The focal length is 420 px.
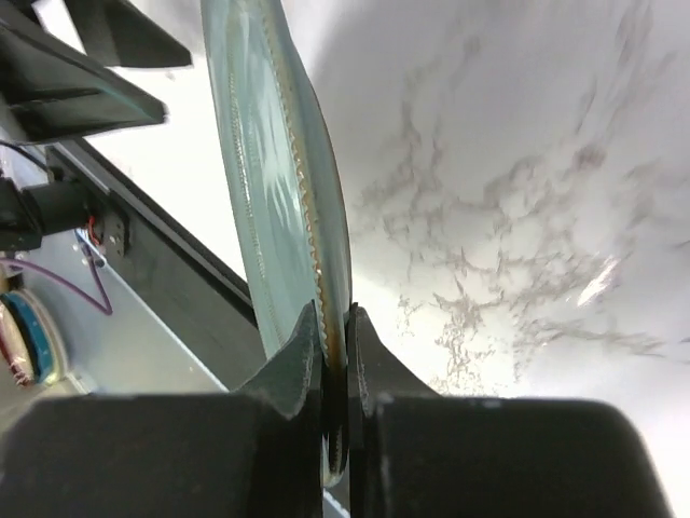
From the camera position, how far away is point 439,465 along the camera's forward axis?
0.103 ft

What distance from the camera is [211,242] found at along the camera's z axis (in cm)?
41.2

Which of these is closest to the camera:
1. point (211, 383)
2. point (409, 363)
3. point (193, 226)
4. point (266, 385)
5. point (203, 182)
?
point (266, 385)

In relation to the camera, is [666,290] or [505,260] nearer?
[666,290]

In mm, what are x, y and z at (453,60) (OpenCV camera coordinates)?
(58, -105, 221)

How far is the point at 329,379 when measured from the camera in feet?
0.33

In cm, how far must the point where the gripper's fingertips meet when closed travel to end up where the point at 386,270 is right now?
14.7

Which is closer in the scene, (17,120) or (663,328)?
(663,328)

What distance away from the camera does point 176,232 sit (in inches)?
17.63

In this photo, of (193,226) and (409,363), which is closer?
(409,363)

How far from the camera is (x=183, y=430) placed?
33 mm

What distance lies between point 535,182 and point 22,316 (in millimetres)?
910

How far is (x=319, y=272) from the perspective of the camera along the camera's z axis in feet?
0.35

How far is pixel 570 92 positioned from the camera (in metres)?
0.19

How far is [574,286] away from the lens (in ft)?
0.72

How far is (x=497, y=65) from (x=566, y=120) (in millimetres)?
44

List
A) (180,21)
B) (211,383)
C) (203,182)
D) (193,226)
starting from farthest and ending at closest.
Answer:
(211,383)
(193,226)
(203,182)
(180,21)

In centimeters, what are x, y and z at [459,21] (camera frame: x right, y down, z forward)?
(5.9, -12.1, 21.2)

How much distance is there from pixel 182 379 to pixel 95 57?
382 mm

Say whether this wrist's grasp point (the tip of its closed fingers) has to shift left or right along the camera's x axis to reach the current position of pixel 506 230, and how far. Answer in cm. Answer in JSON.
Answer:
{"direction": "right", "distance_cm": 9.2}

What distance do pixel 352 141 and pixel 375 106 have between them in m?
0.03

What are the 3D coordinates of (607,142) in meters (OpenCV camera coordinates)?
(0.121, -0.053, 0.191)

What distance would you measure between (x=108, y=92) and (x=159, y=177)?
20.1 centimetres

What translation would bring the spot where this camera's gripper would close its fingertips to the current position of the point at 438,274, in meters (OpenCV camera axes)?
(0.062, -0.011, 0.119)

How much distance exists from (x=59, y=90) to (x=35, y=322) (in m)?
0.72

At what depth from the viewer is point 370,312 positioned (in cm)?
31.4

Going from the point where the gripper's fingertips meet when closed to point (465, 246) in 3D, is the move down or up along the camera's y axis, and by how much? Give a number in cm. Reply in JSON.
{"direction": "up", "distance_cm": 2.9}
